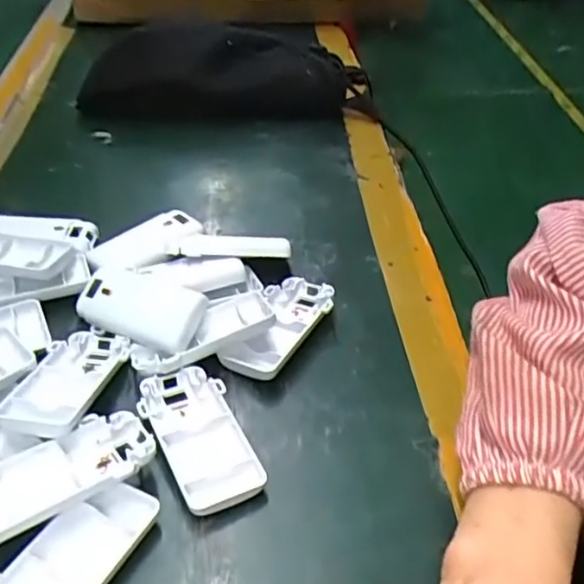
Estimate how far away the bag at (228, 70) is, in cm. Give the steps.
Opposite edges: (85, 79), (369, 79)
True size ~ 30.8 cm
Size in pixels = 369 - 85 = 284 px
Focal length ~ 620 px
Distance from the camera = focal length * true size / size in pixels = 620 * 30.8 / 284 = 67.2 cm
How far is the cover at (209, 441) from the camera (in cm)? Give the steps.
Opposite edges: (166, 375), (229, 507)
True size ~ 8.5 cm
Size in pixels = sqrt((229 - 166)**2 + (507 - 375)**2) = 146 px
Distance from the camera = focal length * true size / size in pixels = 620 * 8.5 / 146 = 36.1 cm
